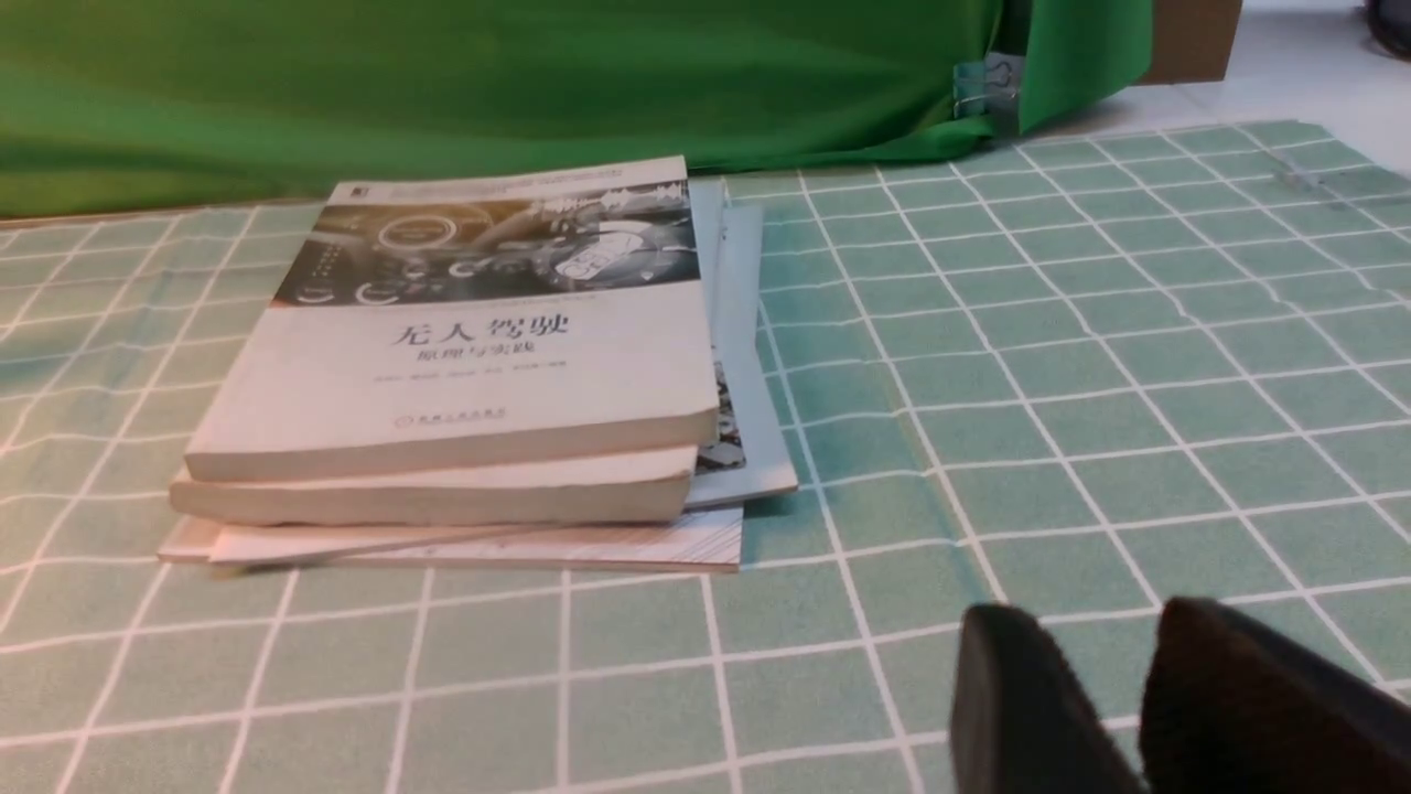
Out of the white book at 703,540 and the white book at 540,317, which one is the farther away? The white book at 540,317
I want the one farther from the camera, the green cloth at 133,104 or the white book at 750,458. The green cloth
